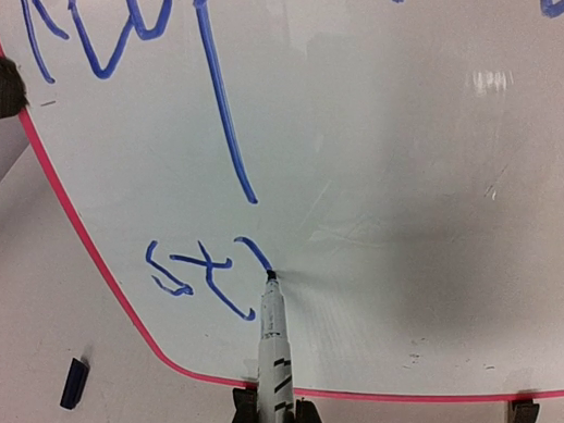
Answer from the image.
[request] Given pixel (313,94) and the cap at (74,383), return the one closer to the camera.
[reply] pixel (313,94)
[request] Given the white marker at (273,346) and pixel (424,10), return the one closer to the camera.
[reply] pixel (424,10)
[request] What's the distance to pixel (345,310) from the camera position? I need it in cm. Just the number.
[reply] 15.0
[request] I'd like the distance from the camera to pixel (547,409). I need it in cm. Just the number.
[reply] 16.3
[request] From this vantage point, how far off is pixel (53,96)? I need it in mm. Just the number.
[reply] 120
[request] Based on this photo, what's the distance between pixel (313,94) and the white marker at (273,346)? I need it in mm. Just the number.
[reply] 76
